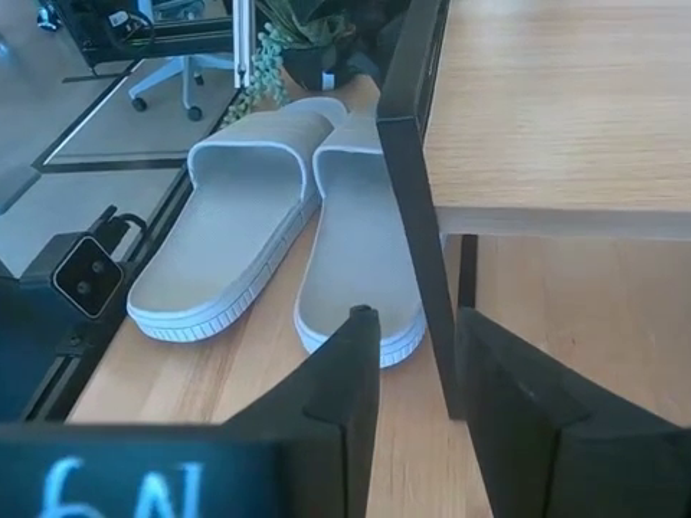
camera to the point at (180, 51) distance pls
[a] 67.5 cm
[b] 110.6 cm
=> a
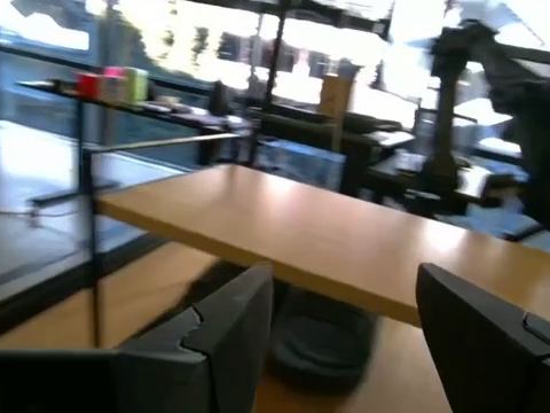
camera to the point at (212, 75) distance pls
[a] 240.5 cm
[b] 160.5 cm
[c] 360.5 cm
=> c
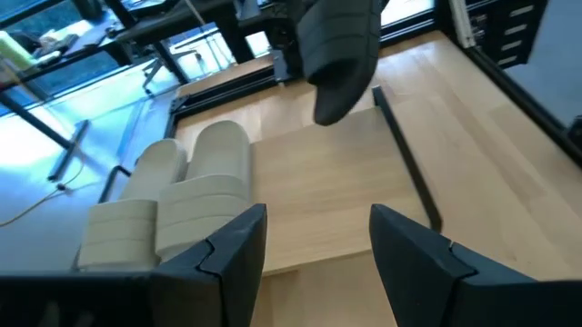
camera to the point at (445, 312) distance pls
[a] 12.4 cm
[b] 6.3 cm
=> b
